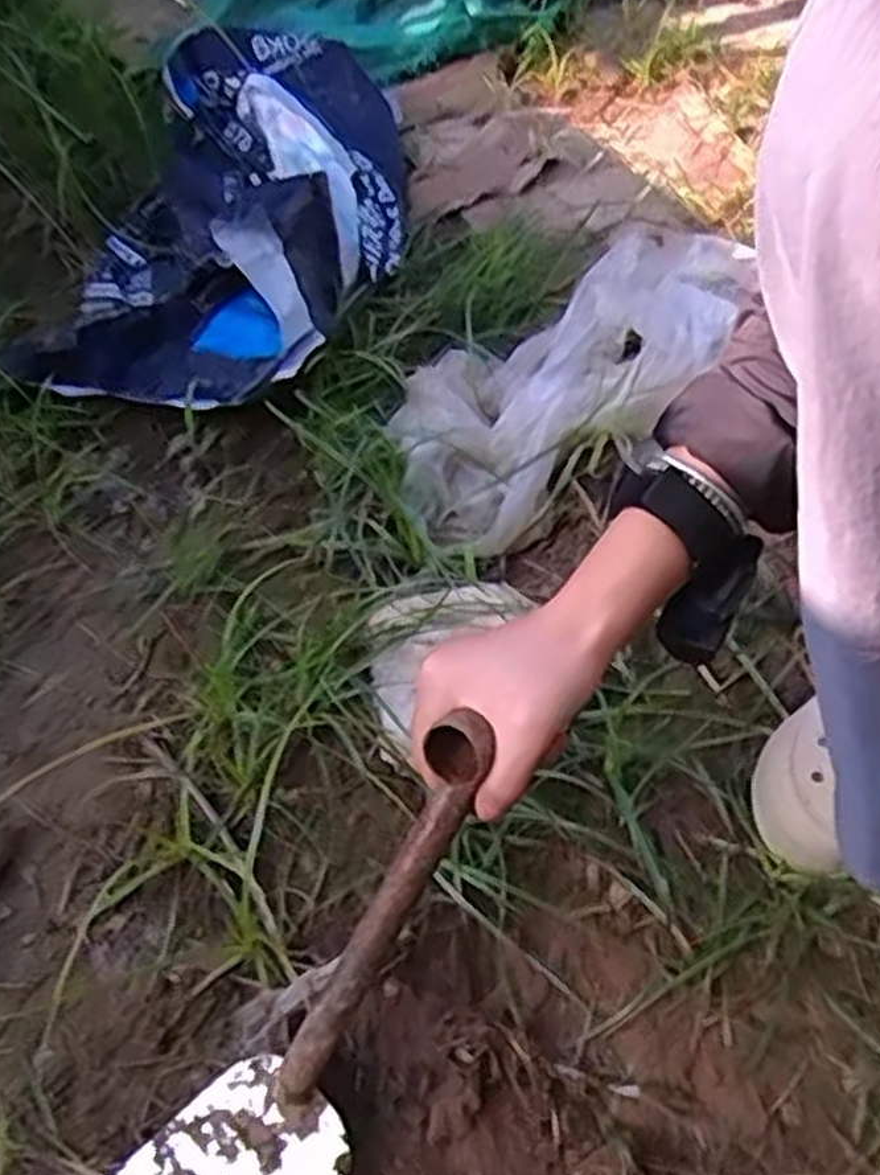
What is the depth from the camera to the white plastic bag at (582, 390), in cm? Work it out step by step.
Edges: (425, 531), (752, 248)
Physical span across the view ≈ 34.1 cm
Apparent span = √((752 − 425)² + (531 − 248)²) = 432 px
Focal length ≈ 980 px
Depth = focal length × physical span / apparent span = 980 × 34.1 / 432 = 77.4 cm
